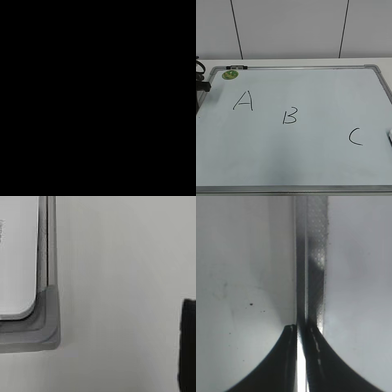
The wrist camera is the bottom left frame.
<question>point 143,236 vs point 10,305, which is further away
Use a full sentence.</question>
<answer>Ranking point 143,236 and point 10,305 by depth, the farther comes out as point 143,236.</answer>
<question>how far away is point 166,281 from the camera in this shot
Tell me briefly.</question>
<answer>The depth of point 166,281 is 15.3 inches.</answer>
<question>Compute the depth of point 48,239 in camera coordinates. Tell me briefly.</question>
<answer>The camera depth at point 48,239 is 15.2 inches.</answer>
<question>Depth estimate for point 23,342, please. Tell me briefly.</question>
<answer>Measured from the camera, point 23,342 is 13.4 inches away.</answer>
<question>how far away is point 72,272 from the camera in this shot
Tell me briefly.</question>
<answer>The camera sees point 72,272 at a depth of 15.2 inches.</answer>
